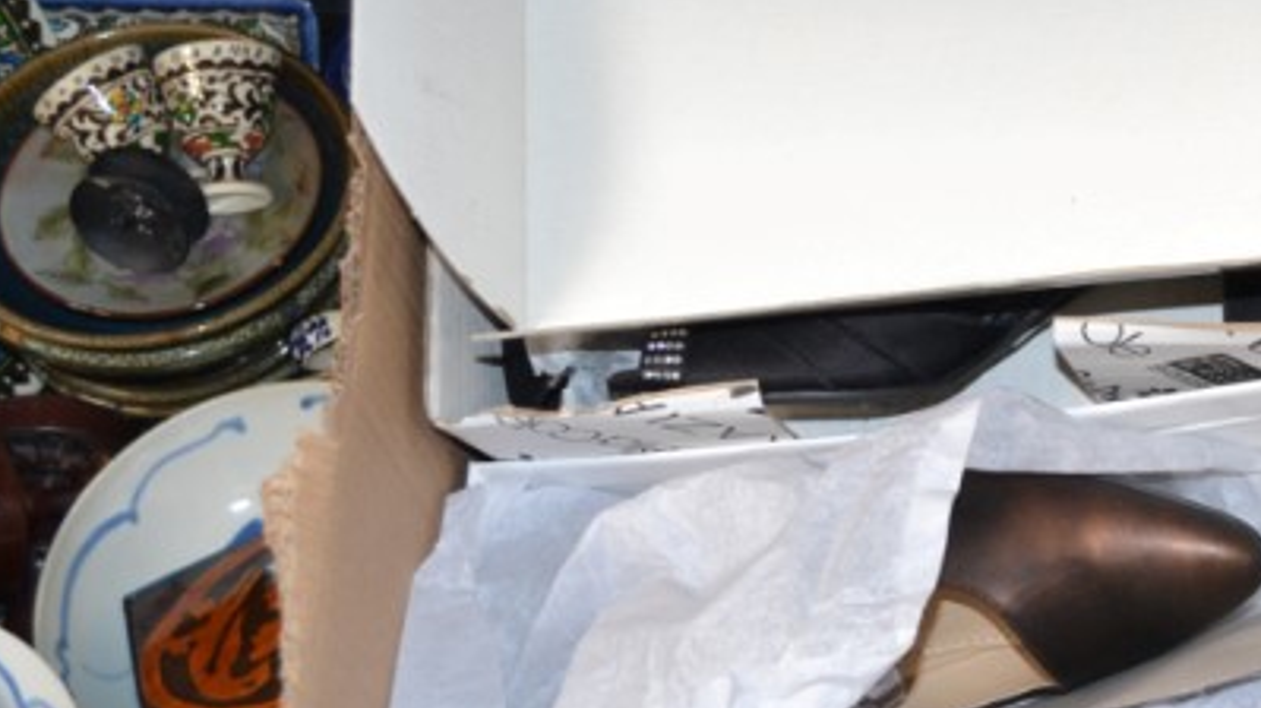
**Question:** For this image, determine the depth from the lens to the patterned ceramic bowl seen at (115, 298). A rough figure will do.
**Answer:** Approximately 5 feet.

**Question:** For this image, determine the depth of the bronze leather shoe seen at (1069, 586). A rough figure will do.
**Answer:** Approximately 4 feet.

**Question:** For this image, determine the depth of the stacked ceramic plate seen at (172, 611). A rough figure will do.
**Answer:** Approximately 5 feet.

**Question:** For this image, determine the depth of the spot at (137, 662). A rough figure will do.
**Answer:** Approximately 5 feet.

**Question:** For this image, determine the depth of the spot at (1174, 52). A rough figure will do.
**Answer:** Approximately 4 feet.

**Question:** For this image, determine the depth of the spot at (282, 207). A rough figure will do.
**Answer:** Approximately 5 feet.

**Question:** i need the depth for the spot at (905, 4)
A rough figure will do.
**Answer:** Approximately 4 feet.

